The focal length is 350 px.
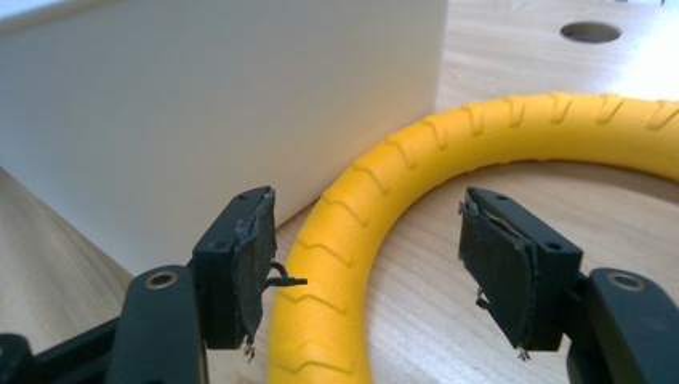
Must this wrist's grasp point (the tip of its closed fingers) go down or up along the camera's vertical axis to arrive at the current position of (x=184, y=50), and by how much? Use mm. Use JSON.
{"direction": "up", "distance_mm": 59}

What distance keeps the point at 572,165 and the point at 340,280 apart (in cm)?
18.1

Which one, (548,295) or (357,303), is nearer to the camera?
(548,295)

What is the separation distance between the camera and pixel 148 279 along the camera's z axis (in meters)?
0.07

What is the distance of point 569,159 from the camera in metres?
0.22

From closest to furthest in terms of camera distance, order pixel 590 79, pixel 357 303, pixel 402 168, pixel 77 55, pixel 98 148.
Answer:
pixel 77 55, pixel 98 148, pixel 357 303, pixel 402 168, pixel 590 79

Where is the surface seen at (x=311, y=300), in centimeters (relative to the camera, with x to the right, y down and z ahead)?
(-1.2, 4.6, 14.8)

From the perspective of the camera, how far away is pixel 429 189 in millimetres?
232

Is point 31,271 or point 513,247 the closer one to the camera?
point 513,247

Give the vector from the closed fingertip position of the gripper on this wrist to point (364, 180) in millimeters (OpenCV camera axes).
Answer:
(5, -13, 78)

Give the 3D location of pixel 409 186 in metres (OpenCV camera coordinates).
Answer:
(0.040, -0.003, 0.200)

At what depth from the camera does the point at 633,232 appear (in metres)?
0.19

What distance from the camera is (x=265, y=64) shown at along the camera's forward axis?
0.15 meters

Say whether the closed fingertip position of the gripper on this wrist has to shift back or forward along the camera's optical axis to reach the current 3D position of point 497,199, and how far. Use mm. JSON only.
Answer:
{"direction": "back", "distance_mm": 20}

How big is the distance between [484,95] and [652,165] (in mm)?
130

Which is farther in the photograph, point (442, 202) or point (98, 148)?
point (442, 202)

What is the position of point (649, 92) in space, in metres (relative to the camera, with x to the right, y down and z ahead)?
(0.243, -0.078, 0.271)

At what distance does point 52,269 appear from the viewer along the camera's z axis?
0.744ft

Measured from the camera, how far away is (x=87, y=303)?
0.21 m

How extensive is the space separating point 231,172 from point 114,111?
5.9 cm

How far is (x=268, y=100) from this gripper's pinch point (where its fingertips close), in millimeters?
84

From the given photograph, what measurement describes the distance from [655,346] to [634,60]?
357mm

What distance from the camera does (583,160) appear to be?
22.1 centimetres

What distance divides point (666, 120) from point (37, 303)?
0.38 m

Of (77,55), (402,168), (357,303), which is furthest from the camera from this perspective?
(402,168)

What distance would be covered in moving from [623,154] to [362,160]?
0.16m

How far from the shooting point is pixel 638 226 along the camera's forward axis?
19.4 cm
